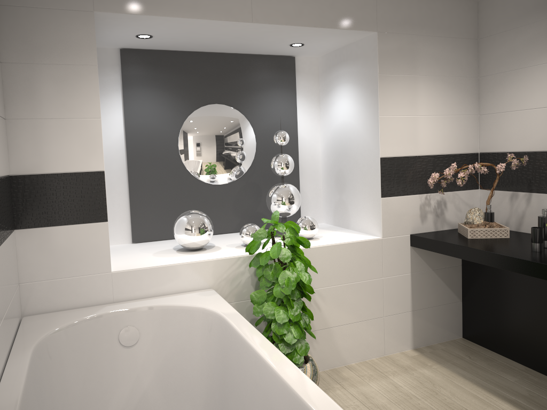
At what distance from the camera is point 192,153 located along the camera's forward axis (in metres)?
3.54

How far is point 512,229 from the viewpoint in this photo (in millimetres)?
3354

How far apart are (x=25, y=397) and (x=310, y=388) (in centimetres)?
100

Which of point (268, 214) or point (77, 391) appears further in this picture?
point (268, 214)

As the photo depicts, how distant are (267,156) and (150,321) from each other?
1711 millimetres

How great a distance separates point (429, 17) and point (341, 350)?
7.85ft

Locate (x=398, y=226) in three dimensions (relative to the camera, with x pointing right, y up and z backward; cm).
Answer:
(88, -26, -333)

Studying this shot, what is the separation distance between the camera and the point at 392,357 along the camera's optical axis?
3325mm

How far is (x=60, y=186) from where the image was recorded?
8.14 ft

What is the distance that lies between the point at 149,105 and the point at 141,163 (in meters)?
0.42

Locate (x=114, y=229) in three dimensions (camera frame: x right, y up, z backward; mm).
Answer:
(-1147, -287, -3406)

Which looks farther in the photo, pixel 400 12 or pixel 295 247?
pixel 400 12

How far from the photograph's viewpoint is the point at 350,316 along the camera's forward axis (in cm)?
322

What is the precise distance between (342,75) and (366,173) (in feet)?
2.63

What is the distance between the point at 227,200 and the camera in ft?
12.1

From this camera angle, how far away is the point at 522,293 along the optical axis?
10.2 ft

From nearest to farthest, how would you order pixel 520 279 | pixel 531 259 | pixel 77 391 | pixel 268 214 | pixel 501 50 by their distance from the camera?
pixel 77 391, pixel 531 259, pixel 520 279, pixel 501 50, pixel 268 214

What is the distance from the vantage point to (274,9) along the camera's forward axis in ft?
9.47

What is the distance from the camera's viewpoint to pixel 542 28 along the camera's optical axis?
3.04 metres

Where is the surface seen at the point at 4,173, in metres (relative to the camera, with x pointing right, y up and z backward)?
(-1.25, 0.07, -2.19)

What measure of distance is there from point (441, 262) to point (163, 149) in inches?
87.0

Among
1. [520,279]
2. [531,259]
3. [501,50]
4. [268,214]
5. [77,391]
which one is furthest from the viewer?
[268,214]

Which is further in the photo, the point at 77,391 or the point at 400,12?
the point at 400,12
